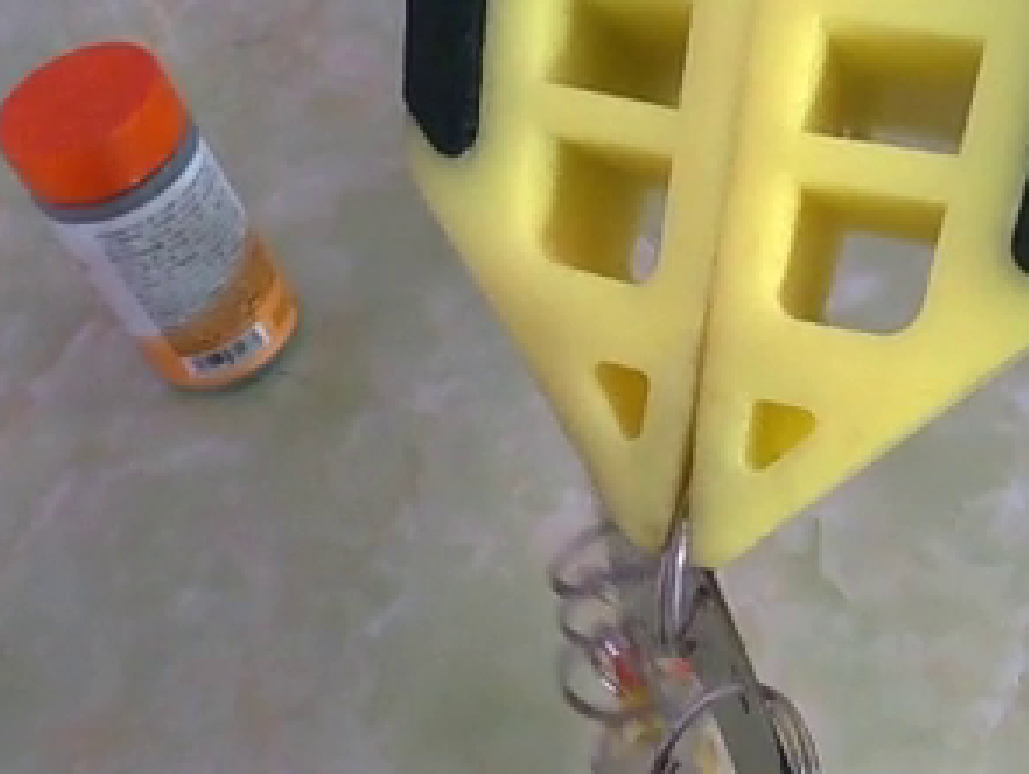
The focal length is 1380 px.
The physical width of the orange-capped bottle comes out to five centimetres.
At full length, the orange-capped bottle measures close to twelve centimetres.
